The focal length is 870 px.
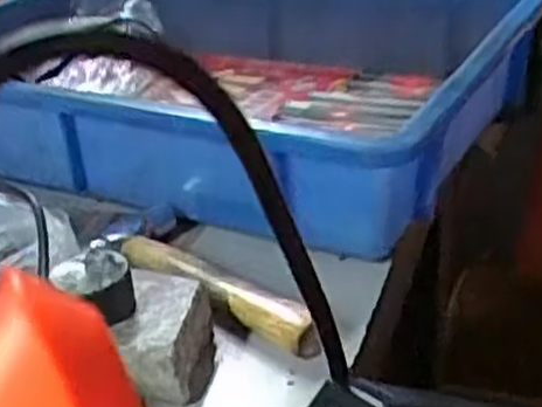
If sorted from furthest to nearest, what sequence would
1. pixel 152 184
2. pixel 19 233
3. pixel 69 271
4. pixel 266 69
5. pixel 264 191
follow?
1. pixel 266 69
2. pixel 152 184
3. pixel 19 233
4. pixel 69 271
5. pixel 264 191

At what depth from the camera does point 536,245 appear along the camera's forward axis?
133.0cm

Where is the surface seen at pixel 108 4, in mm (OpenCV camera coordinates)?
(-147, -180, 774)

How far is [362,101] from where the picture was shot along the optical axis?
67.2 cm

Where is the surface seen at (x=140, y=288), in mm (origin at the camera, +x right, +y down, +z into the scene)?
(-62, 41, 411)

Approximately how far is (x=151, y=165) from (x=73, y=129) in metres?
0.056

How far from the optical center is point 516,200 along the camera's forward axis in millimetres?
1348

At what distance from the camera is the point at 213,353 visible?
1.377 ft

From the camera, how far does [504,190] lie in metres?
1.314

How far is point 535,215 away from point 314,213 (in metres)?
0.914

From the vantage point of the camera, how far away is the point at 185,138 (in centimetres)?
48.8

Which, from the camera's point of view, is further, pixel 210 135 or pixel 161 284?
pixel 210 135

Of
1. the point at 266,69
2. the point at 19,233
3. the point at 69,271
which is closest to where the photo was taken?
the point at 69,271

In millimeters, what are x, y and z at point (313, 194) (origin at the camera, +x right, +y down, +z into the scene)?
(22, -5, 467)

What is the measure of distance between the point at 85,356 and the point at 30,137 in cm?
45.2

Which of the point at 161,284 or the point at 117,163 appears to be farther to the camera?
the point at 117,163

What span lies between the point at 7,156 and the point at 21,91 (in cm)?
7.2

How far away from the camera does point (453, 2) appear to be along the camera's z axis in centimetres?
68.8

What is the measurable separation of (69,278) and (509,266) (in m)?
0.966

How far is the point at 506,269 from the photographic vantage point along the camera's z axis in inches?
49.16

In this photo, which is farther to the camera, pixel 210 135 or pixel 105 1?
pixel 105 1

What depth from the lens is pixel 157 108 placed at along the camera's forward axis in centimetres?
47.9

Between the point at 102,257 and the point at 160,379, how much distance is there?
0.063m
